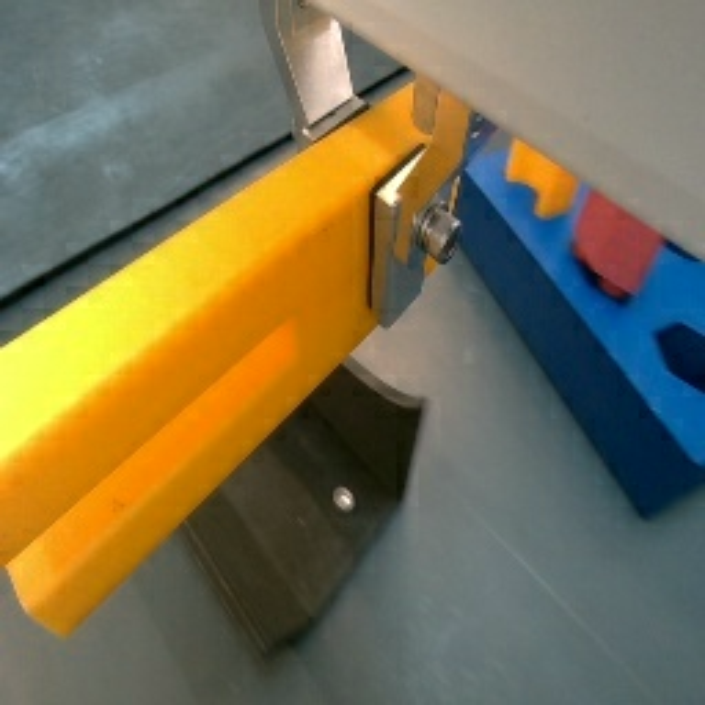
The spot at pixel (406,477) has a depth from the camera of 0.238 metres.
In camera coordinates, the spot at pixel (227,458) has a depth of 0.132 metres.
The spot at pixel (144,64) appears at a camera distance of 0.381 metres.
